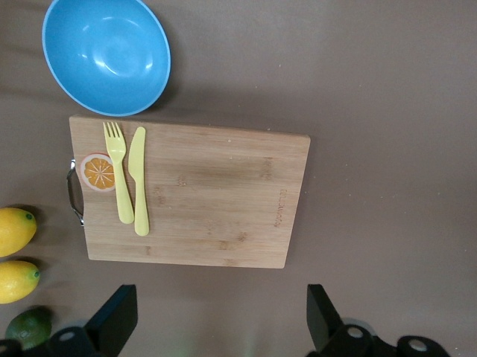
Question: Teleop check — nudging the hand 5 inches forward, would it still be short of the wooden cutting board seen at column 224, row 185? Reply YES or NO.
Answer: YES.

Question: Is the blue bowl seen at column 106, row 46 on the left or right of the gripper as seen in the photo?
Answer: left

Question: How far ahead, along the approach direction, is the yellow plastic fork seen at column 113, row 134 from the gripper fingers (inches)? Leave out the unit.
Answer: 9.1

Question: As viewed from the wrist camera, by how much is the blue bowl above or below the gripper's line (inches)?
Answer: up: 8.2

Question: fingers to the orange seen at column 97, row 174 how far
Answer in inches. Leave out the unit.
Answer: 12.5

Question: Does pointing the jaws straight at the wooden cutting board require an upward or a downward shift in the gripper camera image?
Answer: up

